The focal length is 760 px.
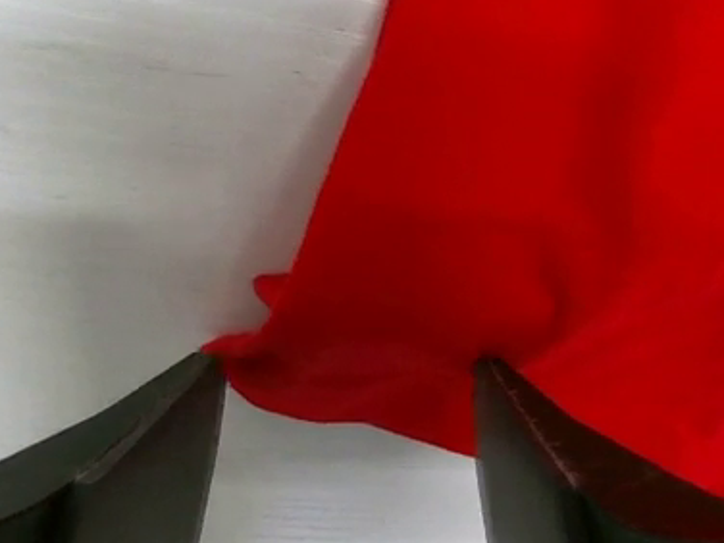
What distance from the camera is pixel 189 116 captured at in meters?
0.132

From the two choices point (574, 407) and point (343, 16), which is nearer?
point (343, 16)

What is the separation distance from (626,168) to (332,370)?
0.070 metres

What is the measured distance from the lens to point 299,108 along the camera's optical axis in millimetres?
133

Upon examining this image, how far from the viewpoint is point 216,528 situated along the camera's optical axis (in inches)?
7.20

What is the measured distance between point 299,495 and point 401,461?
0.026 meters

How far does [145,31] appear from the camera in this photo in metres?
0.125

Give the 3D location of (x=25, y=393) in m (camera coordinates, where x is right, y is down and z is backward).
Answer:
(-0.071, 0.026, -0.159)

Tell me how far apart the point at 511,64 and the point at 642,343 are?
0.067 m

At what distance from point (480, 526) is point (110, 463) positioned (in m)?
0.123

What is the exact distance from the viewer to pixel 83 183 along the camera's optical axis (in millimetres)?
137

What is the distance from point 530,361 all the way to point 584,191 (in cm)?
3.8

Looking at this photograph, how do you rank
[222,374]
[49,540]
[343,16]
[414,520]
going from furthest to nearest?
[414,520]
[222,374]
[343,16]
[49,540]

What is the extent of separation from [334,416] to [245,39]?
0.081m

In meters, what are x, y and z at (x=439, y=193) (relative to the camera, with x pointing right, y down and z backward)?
(0.014, -0.014, -0.140)

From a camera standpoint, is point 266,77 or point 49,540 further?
point 266,77

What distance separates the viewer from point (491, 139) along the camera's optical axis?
13.6 cm

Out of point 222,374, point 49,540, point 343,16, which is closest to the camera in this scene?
point 49,540

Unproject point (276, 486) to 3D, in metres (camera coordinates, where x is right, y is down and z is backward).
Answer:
(-0.020, 0.051, -0.177)

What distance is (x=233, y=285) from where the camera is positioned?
14.9 centimetres

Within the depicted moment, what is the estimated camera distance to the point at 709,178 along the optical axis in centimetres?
14.2

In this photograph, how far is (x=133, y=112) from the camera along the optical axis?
13.1 centimetres

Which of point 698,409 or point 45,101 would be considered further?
point 698,409
